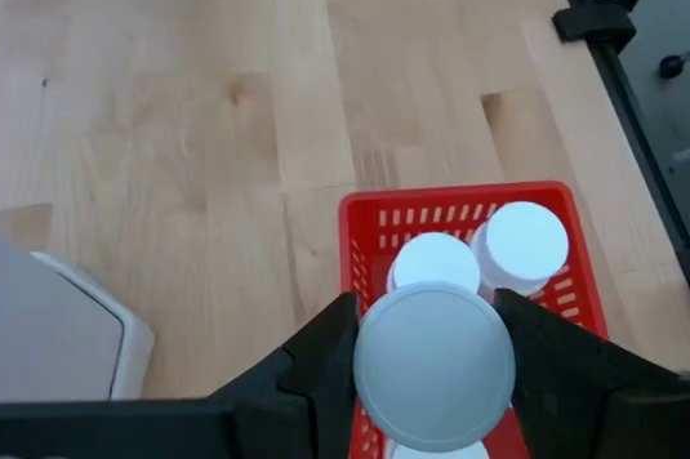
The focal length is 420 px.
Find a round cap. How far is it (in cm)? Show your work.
Pixel: (436, 258)
Edge pixels: (395, 259), (476, 263)
Apparent size = √((476 − 395)² + (263 − 259)²) = 81 px
Physical size ≈ 3.4 cm
Distance = focal length × physical size / apparent size = 420 × 3.4 / 81 = 17.6 cm
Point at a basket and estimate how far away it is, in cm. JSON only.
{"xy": [384, 215], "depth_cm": 21.0}
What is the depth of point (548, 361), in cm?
7.4
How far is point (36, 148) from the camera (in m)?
0.269
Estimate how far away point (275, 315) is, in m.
0.236
